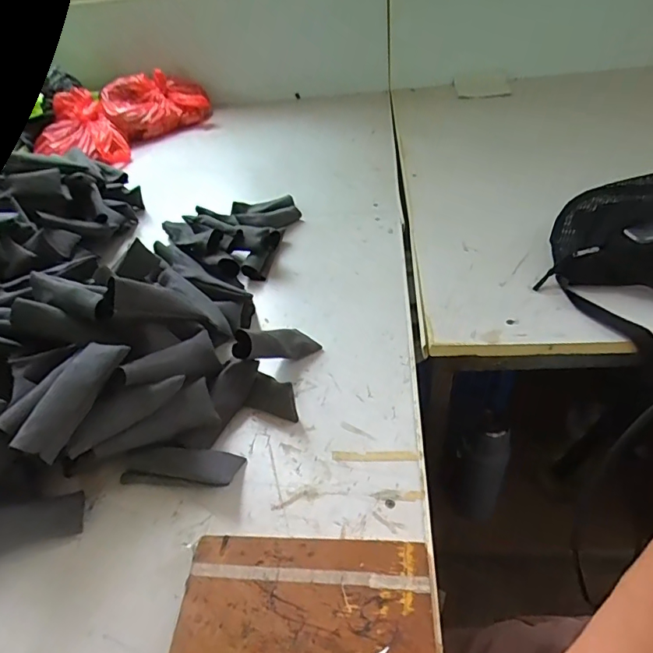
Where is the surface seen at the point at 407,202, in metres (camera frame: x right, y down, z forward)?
(0.125, -0.191, 0.742)

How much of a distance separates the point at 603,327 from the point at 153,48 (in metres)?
1.187

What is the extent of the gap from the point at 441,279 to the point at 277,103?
0.832 metres

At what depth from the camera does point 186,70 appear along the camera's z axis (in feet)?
3.912

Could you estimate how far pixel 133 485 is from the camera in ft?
1.406

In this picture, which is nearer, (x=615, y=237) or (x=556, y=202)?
(x=615, y=237)

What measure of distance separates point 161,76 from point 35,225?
2.060 ft

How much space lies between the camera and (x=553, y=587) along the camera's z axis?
0.947 meters

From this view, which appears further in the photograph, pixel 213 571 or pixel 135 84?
pixel 135 84

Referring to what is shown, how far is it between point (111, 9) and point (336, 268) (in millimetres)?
965

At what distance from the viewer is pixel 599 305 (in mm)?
542

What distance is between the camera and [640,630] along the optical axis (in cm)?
23.4

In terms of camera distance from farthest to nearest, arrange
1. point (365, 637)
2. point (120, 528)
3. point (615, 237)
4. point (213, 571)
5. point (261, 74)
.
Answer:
point (261, 74) → point (615, 237) → point (120, 528) → point (213, 571) → point (365, 637)

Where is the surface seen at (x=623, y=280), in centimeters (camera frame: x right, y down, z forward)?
(34.1, -5.2, 55.1)

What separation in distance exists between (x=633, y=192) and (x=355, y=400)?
47.3 centimetres

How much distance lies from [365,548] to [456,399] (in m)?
0.494

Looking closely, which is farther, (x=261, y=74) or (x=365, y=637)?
(x=261, y=74)

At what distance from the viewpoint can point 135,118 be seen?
1.028 m

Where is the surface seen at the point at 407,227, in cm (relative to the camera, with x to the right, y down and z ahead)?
(11.7, -14.5, 69.8)

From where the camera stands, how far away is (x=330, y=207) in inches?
29.27

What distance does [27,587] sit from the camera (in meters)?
0.375

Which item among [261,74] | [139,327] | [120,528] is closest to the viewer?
[120,528]

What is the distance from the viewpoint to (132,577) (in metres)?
0.375
